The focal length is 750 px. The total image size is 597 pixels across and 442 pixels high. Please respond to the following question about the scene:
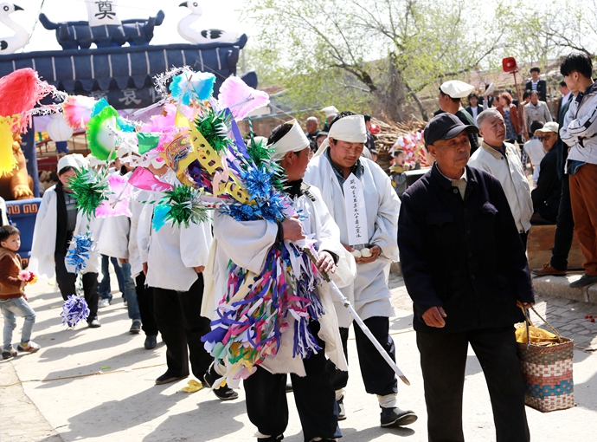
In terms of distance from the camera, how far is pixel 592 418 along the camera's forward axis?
4.65 meters

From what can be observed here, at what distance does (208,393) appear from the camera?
6262mm

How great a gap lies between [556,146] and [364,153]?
1905mm

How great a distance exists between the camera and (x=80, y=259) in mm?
6223

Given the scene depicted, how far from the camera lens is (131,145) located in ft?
13.8

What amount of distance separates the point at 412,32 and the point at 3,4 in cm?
1275

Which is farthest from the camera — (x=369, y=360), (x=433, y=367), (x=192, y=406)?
(x=192, y=406)

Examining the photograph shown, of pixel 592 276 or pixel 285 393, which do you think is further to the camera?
pixel 592 276

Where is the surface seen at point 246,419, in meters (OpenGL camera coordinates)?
(-0.39, -1.46, -5.54)

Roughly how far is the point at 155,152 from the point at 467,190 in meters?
1.70

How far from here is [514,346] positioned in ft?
12.5

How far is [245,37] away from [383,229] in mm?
16714

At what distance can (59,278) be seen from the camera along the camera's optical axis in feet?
30.5

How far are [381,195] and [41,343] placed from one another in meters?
5.42

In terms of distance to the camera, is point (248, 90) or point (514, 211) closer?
point (248, 90)

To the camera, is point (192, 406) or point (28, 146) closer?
point (192, 406)

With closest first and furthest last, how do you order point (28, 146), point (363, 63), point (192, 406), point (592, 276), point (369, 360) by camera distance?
point (369, 360) < point (192, 406) < point (592, 276) < point (28, 146) < point (363, 63)

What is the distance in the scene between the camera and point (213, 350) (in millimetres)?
4141

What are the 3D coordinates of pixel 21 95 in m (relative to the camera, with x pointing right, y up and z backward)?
(-1.59, 0.72, -4.30)

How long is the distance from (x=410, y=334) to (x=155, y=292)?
2524 millimetres

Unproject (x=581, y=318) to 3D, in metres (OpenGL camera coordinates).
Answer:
(2.58, -0.89, -6.82)

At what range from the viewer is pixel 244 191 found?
406cm

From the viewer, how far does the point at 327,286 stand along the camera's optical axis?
429 cm
